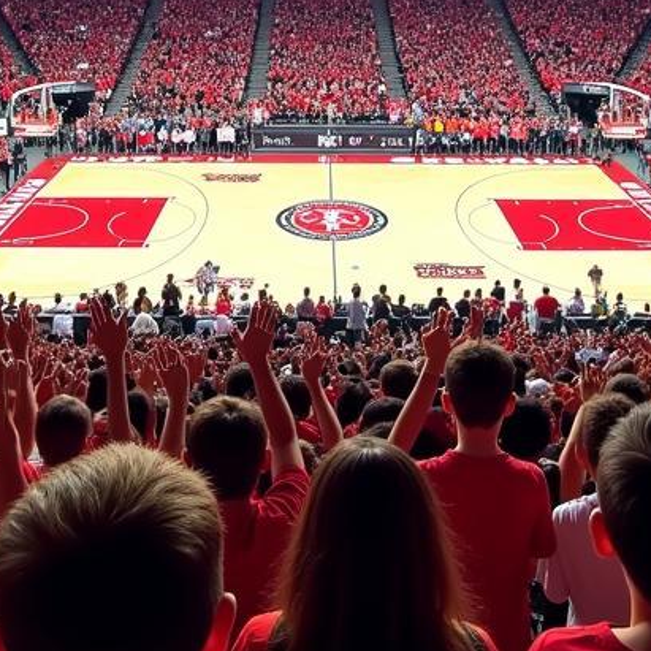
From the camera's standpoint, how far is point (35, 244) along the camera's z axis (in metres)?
23.0

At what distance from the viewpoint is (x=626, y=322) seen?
53.5ft

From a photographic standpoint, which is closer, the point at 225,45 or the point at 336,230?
the point at 336,230

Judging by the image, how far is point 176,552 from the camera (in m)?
1.65

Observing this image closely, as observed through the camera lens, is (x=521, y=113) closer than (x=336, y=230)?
No

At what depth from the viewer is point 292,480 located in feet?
11.8

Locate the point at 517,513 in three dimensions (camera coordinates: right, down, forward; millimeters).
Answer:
(648, 627, 3691)

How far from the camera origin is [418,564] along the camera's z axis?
6.69 feet

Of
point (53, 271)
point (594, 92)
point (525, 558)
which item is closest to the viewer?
point (525, 558)

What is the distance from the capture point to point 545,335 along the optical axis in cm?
1620

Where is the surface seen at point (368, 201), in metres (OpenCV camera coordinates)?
(1.06, -3.08, 26.05)

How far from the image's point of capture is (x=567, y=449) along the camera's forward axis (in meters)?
4.75

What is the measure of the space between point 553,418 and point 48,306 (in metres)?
13.3

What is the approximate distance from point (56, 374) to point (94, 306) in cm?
398

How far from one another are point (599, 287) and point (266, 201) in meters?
9.86

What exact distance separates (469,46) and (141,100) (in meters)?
11.9

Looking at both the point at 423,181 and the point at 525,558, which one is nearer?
the point at 525,558

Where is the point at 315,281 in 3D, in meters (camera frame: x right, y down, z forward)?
(-0.19, -0.89, 20.72)

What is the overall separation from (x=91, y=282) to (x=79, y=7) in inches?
854

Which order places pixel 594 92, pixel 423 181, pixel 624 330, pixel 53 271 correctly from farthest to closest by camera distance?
pixel 594 92, pixel 423 181, pixel 53 271, pixel 624 330

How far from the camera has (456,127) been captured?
30.9 m

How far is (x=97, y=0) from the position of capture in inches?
1551

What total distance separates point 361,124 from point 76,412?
27582 millimetres
